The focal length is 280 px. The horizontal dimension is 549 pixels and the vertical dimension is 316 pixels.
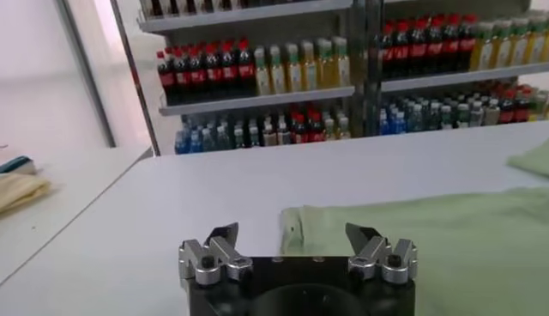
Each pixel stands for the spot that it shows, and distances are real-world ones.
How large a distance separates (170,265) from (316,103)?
1.286 meters

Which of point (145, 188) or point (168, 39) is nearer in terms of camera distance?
point (145, 188)

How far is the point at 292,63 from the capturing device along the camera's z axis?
121.2 centimetres

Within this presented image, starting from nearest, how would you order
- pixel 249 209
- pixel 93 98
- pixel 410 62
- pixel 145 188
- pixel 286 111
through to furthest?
1. pixel 249 209
2. pixel 145 188
3. pixel 410 62
4. pixel 286 111
5. pixel 93 98

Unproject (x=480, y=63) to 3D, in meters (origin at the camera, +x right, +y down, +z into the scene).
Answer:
(0.883, -0.420, 1.209)

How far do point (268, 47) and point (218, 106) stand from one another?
342 millimetres

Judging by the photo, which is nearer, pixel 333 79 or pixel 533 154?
pixel 533 154

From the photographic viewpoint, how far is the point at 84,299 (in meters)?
0.252

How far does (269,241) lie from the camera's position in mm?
299

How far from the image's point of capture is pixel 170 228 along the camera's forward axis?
0.333 m

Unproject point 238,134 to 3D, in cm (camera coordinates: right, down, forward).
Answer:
(-18.4, -12.4, 132.5)

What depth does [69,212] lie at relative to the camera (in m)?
0.387

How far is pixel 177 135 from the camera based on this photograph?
1335 mm

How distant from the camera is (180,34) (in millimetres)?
1393

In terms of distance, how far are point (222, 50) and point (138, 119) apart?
101.1 centimetres

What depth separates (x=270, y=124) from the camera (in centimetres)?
132.4

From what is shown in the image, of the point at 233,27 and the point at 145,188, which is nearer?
the point at 145,188

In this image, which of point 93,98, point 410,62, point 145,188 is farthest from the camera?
point 93,98

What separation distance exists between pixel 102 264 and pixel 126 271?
0.034m

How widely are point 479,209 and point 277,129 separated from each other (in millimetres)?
1055

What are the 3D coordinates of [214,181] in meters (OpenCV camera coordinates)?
(-0.095, 0.031, 0.428)

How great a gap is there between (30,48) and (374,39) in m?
1.902

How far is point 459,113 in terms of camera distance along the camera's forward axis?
1.276m
